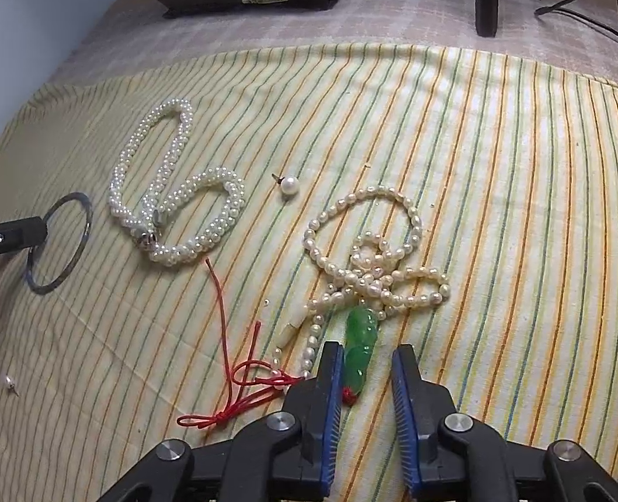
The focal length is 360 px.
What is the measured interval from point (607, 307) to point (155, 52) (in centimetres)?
38.4

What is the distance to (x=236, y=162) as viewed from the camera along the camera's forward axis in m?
0.18

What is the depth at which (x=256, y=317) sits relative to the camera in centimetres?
13.7

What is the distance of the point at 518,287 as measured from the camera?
115mm

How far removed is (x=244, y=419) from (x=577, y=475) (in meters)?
0.11

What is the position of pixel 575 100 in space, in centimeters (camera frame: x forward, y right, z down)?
(14.7, 14.4, -8.7)

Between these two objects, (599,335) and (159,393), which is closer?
(599,335)

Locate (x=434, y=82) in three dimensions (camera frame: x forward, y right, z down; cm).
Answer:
(17.0, 6.5, -9.2)

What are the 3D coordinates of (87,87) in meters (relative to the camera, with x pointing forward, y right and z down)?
(0.283, -0.228, -0.160)

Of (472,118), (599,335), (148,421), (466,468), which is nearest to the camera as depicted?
(466,468)

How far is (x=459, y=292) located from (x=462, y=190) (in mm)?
46

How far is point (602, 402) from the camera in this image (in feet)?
0.28

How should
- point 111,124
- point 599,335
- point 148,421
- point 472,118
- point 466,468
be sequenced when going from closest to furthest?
point 466,468 < point 599,335 < point 148,421 < point 472,118 < point 111,124

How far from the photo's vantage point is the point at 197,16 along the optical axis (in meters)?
0.30

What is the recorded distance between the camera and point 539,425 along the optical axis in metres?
0.09

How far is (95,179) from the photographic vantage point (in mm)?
213

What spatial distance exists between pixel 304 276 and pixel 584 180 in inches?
5.23

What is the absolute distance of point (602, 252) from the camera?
0.11 meters

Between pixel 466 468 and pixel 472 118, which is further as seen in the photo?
pixel 472 118

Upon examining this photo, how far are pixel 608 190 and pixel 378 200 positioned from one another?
0.360 feet

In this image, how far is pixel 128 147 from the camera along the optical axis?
210 millimetres

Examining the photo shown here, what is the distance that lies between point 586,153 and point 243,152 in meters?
0.17

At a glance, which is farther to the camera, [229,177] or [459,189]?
[229,177]
